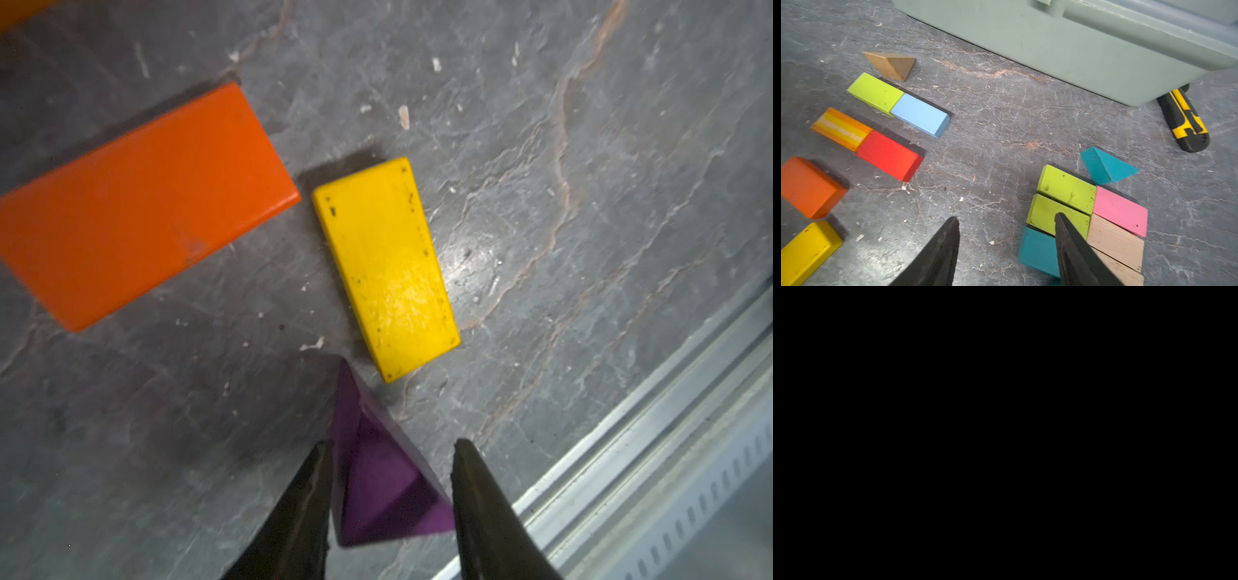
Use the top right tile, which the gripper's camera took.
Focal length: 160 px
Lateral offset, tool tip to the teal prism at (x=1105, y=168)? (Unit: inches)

right: 4.2 in

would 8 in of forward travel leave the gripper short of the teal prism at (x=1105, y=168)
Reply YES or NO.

NO

